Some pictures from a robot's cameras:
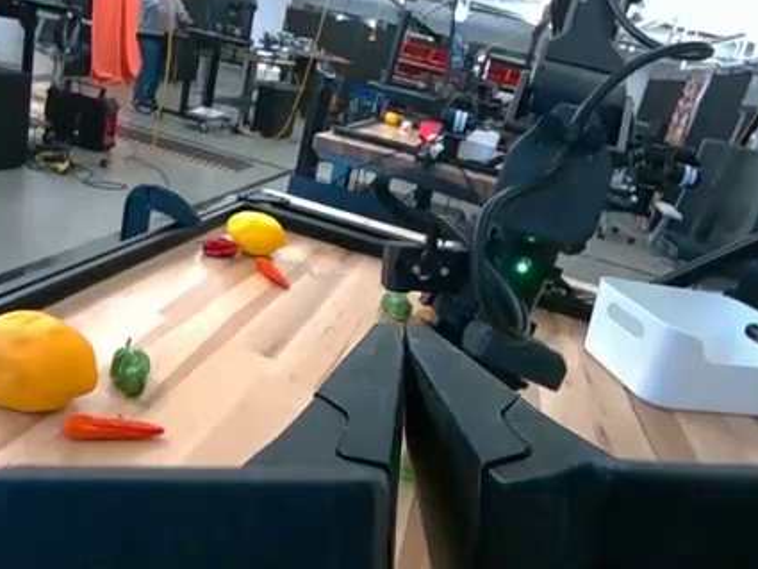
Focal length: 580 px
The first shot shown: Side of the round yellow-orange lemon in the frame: left.
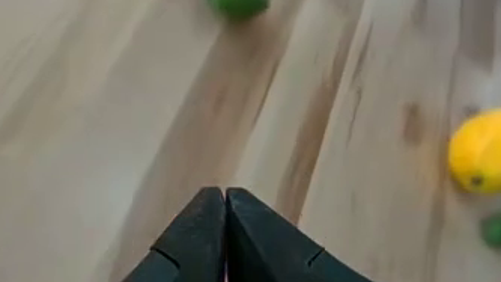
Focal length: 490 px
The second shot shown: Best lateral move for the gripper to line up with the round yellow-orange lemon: right.
